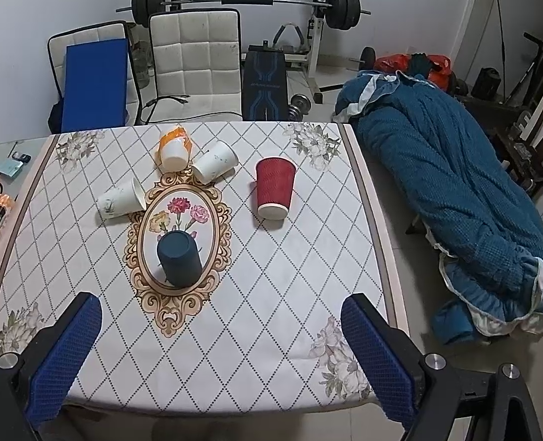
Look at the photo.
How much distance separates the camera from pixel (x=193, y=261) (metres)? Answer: Roughly 0.539 metres.
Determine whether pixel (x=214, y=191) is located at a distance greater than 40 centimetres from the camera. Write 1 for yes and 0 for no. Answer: 1
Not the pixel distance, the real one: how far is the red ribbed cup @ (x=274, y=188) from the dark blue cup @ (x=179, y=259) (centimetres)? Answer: The distance is about 25.3 centimetres.
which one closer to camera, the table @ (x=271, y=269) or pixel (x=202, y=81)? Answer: That's the table @ (x=271, y=269).
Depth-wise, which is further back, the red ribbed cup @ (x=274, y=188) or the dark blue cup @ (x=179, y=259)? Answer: The red ribbed cup is further.
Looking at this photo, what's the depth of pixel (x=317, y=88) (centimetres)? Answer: Its depth is about 210.5 centimetres.
